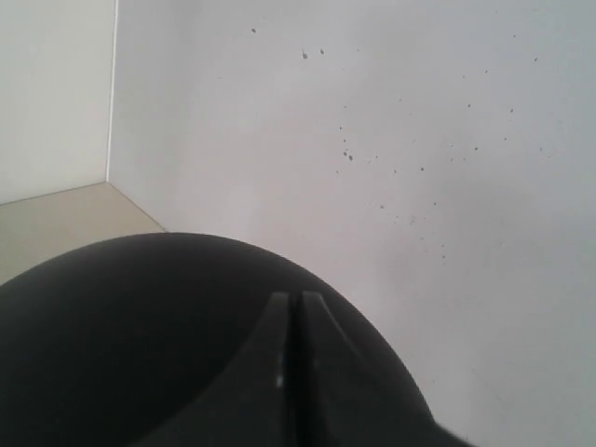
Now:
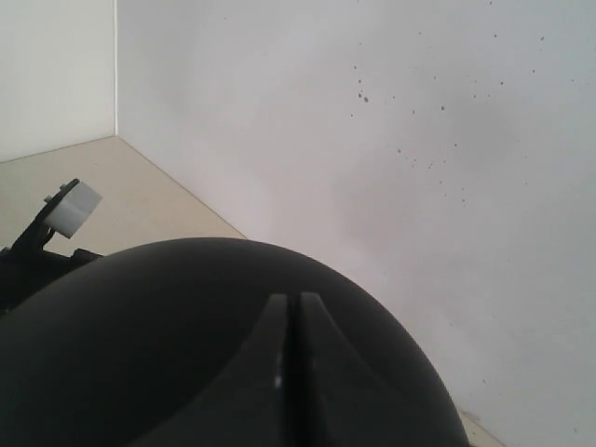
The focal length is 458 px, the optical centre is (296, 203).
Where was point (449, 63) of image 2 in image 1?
[427, 128]
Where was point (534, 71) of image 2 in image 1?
[505, 139]
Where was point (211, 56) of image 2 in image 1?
[206, 111]
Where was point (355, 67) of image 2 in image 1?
[340, 127]
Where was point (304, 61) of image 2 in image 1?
[294, 120]
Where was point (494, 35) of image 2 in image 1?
[468, 105]
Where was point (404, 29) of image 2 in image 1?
[386, 95]
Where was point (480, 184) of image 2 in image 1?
[458, 242]
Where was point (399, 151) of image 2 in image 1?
[381, 207]
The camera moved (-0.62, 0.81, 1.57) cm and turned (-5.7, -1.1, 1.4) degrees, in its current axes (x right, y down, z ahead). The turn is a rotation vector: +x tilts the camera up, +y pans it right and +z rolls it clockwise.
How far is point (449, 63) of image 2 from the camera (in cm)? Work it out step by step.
Match in image 1: (427, 128)
Lens distortion: small
With the camera's turn undone = (427, 128) rotated by (5.7, 1.1, -1.4) degrees = (437, 76)
Parallax in y = 76 − 63 = 13 px
Pixels from centre = 76 − 203 = -127 px
Depth = (focal length × move down − pixels from centre × move ahead) ÷ parallax = (458 × 0.81 − (-127) × 1.57) ÷ 13 = (370.98 − (-199.39)) ÷ 13 = 570.37 ÷ 13 = 43.9 cm
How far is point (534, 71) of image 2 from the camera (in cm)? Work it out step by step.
Match in image 1: (505, 139)
Lens distortion: small
With the camera's turn undone = (505, 139) rotated by (5.7, 1.1, -1.4) degrees = (518, 86)
Parallax in x = 518 − 534 = -16 px
Pixels from centre = 518 − 296 = 222 px
Depth = (focal length × move right − pixels from centre × move ahead) ÷ parallax = (458 × (-0.62) − 222 × 1.57) ÷ (-16) = (-283.96 − 348.54) ÷ (-16) = -632.5 ÷ (-16) = 39.5 cm
